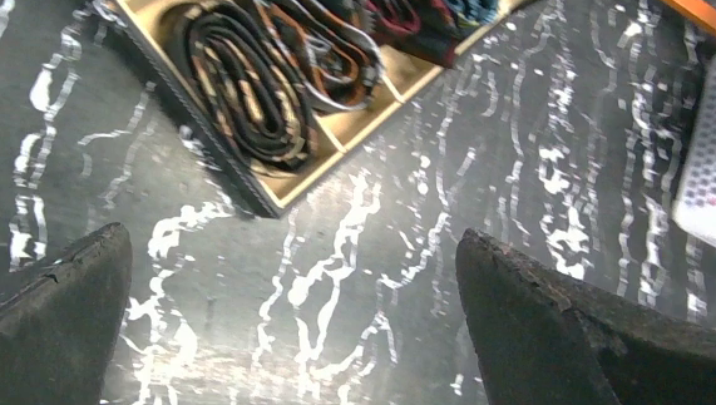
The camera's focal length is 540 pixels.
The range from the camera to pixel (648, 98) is 22.1 in.
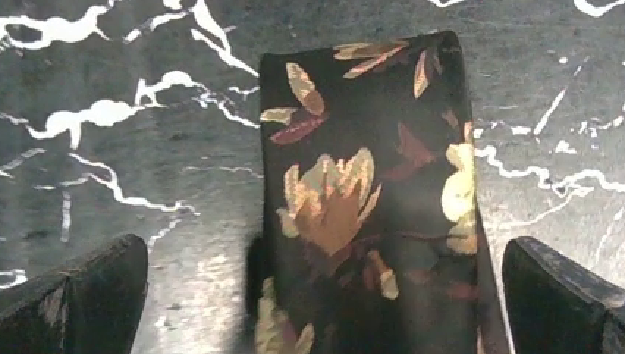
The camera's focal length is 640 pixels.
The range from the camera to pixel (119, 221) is 8.6 in.
